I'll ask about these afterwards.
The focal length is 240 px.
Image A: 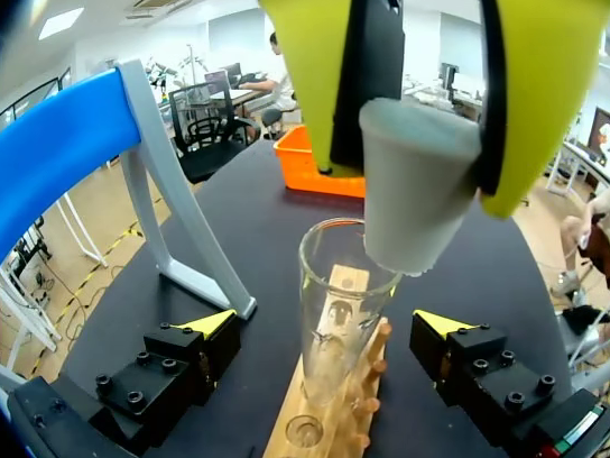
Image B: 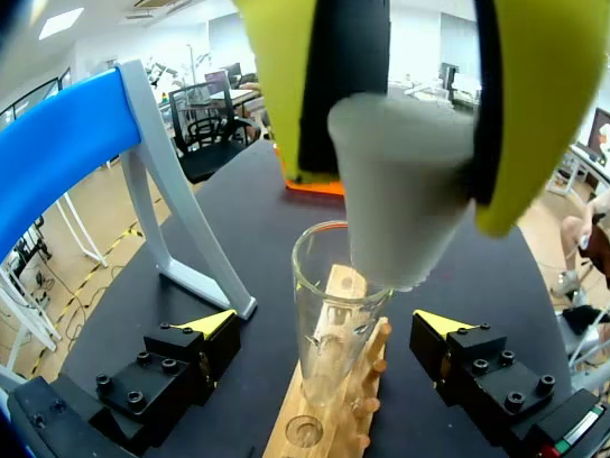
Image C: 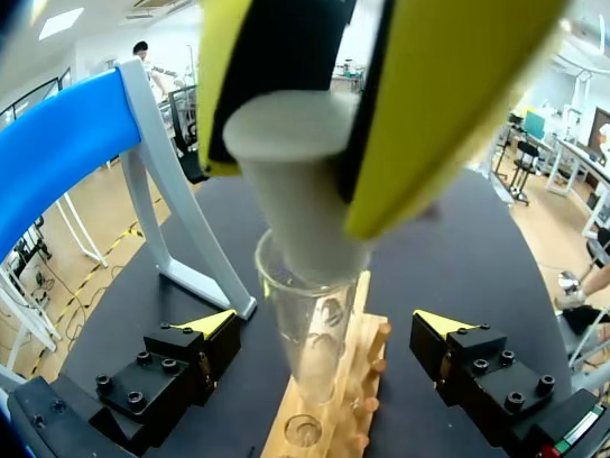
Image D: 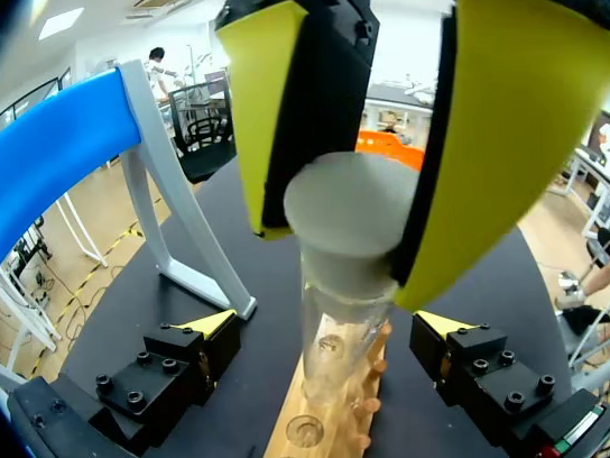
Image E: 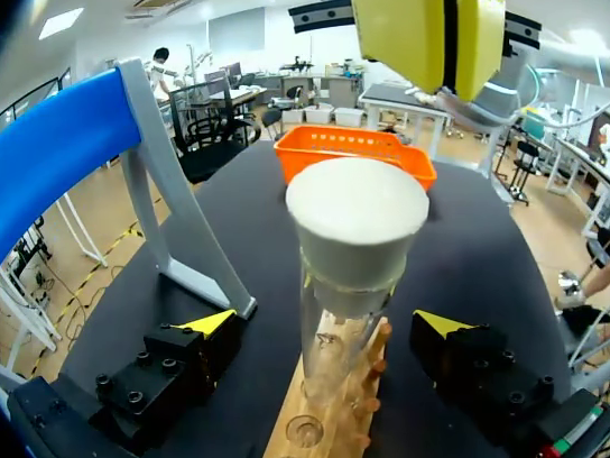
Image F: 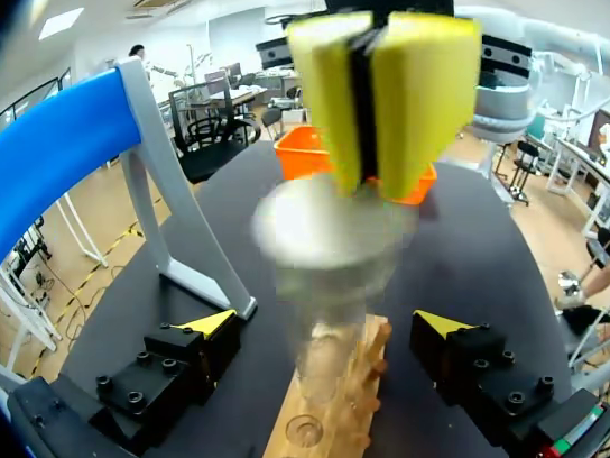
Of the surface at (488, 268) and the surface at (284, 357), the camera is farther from the surface at (488, 268).
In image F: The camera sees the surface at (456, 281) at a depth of 0.272 m.
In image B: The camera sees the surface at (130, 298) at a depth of 0.262 m.
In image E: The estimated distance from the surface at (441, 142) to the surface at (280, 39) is 3.918 m.
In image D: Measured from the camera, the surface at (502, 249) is 0.307 m away.
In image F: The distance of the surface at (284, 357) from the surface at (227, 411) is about 0.084 m.
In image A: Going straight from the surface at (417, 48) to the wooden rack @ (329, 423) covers 5.420 m.
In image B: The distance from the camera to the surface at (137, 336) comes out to 0.221 m.
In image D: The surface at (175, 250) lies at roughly 0.334 m from the camera.
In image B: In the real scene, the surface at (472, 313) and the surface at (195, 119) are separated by 1.847 m, point to point.
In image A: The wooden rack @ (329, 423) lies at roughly 0.142 m from the camera.
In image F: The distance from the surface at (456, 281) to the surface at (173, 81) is 2.957 m.
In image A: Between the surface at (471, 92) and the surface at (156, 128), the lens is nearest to the surface at (156, 128).
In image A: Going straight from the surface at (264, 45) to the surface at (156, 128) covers 5.757 m.
